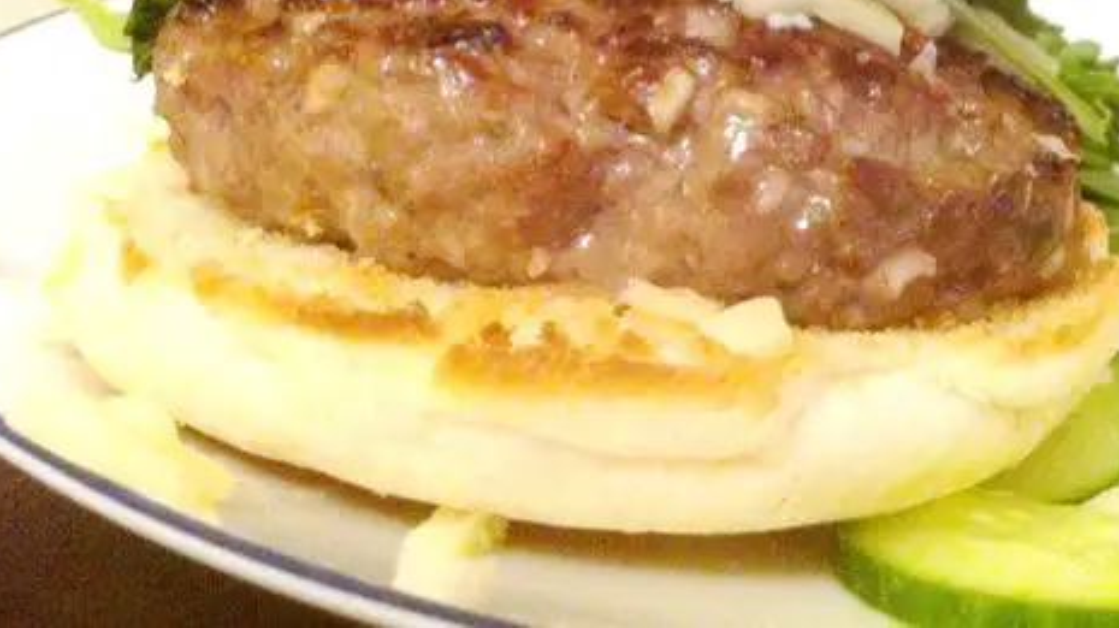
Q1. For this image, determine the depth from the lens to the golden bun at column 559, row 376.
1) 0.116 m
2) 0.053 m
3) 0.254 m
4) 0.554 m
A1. 3

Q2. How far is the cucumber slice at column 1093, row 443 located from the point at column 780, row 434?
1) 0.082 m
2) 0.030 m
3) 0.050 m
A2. 3

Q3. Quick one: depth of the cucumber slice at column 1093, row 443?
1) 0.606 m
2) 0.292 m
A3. 2

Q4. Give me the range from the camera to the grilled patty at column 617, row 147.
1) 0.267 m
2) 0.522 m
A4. 1

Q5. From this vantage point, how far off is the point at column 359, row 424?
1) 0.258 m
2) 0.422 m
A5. 1

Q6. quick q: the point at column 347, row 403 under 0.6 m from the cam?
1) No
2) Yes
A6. 2

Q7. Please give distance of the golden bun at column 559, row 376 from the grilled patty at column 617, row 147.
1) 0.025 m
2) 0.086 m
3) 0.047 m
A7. 1

